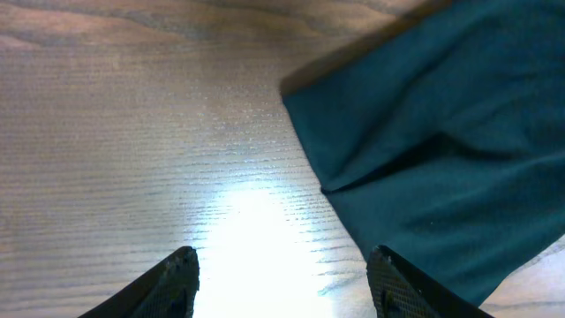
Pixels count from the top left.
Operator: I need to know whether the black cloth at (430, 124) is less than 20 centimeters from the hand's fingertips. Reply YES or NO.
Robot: YES.
